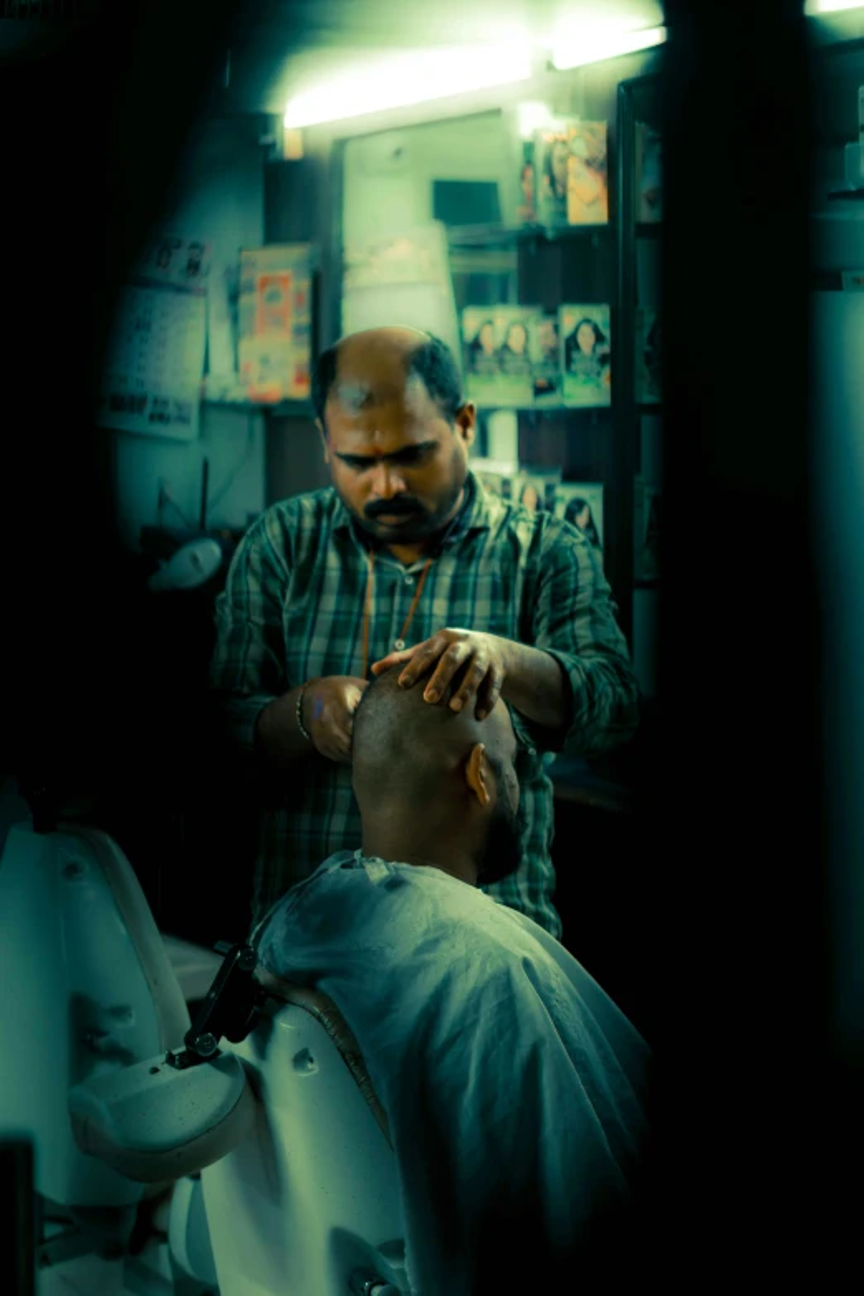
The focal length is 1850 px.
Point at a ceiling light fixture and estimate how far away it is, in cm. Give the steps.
Position in the image: (411, 81)
Opposite edges: (285, 111), (530, 55)
Size in pixels = sqrt((530 - 285)^2 + (111 - 55)^2) = 251 px
Actual size: about 54.5 cm
Distance from the camera = focal length * actual size / size in pixels = 1850 * 54.5 / 251 = 401.7 cm
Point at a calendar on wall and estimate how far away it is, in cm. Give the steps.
Position in the image: (159, 343)
Opposite edges: (143, 434), (177, 237)
Size in pixels = sqrt((177 - 143)^2 + (434 - 237)^2) = 200 px
Actual size: about 40.8 cm
Distance from the camera = focal length * actual size / size in pixels = 1850 * 40.8 / 200 = 377.4 cm
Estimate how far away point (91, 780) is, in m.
3.86
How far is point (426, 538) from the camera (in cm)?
374.8
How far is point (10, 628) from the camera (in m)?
3.79
